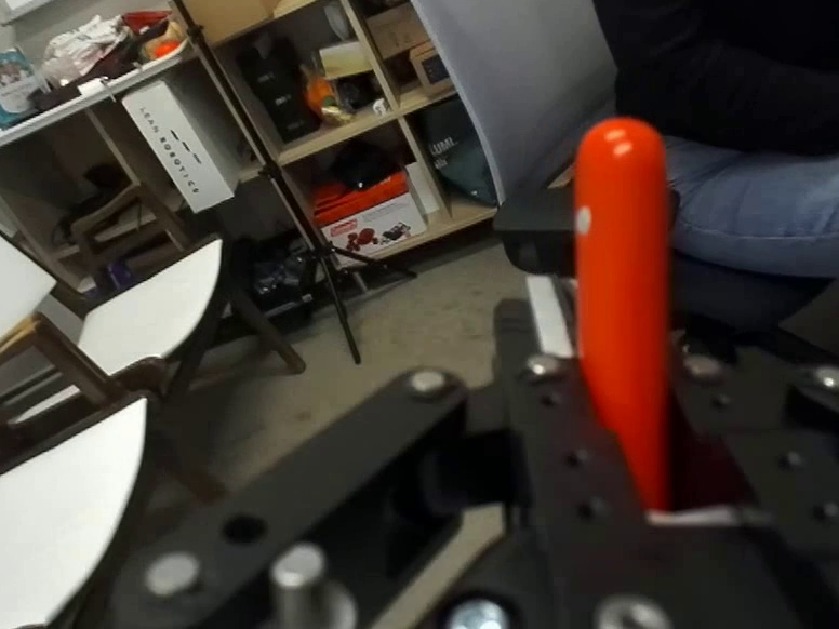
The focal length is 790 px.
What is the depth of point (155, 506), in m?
1.936
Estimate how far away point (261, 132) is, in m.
2.146
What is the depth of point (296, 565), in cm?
8.6
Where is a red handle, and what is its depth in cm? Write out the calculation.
Pixel: (618, 168)
Edges: (578, 314), (668, 314)
Size in the image = 668 - 578 = 90 px
Real size: about 1.3 cm
Distance from the camera = focal length * real size / size in the image = 790 * 1.3 / 90 = 11.4 cm
